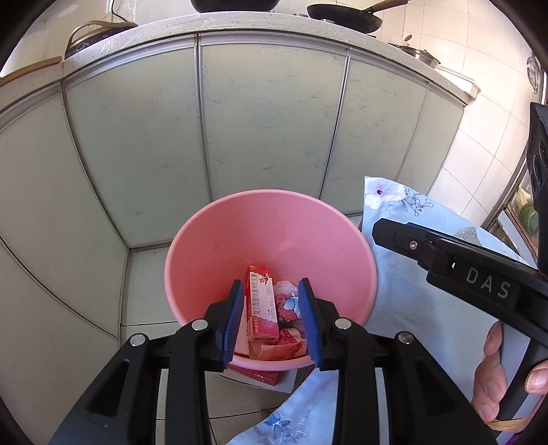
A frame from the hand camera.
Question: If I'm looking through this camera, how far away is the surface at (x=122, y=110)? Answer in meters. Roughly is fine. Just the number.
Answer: 0.36

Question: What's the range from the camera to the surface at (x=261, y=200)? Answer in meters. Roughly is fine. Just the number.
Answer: 0.29

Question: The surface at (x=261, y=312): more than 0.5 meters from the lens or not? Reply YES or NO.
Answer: NO

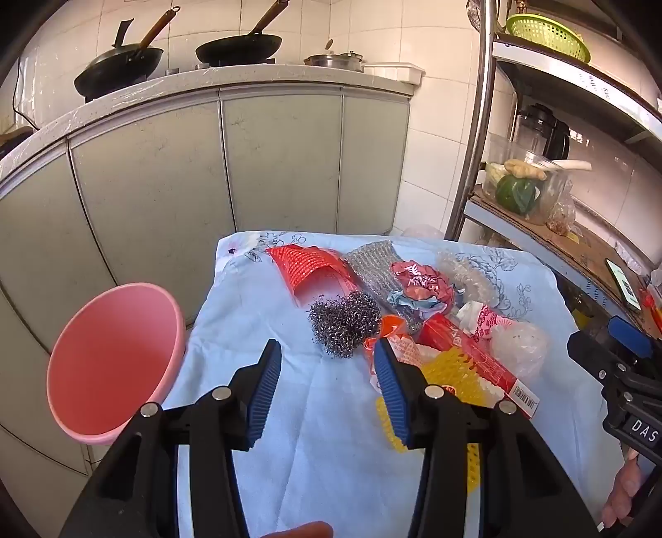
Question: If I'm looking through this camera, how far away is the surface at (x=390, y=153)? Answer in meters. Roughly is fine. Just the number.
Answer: 0.94

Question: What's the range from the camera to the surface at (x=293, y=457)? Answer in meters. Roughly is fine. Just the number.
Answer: 0.16

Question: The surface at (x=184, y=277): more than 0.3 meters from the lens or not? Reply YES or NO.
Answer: YES

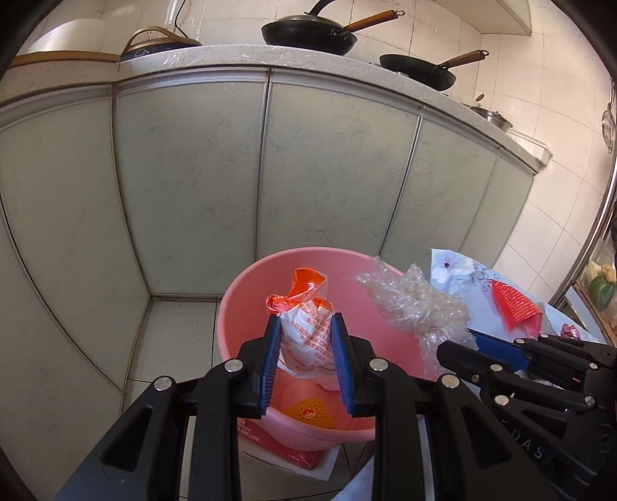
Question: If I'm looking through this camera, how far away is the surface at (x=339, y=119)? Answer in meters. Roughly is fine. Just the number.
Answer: 0.48

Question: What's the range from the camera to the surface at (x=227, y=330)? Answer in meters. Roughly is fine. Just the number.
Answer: 0.19

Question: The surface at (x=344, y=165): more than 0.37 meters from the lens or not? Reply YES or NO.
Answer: YES

